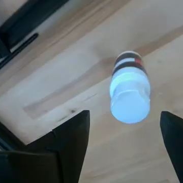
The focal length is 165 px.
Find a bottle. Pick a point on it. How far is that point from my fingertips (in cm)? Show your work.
Where the fingertips would meet: pixel (126, 121), depth ≈ 11.0 cm
Bottle: pixel (130, 94), depth ≈ 10.7 cm
Ahead = object depth - fingertip depth = 10.7 - 11.0 = -0.3 cm
Right of the fingertips ≈ 0.2 cm
Down from the fingertips ≈ -1.8 cm
Straight-line distance = √(ahead² + right² + down²) = √((-0.3)² + 0.2² + (-1.8)²) = 1.8 cm
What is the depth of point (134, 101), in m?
0.108
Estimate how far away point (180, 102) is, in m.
0.216
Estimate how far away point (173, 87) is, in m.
0.207
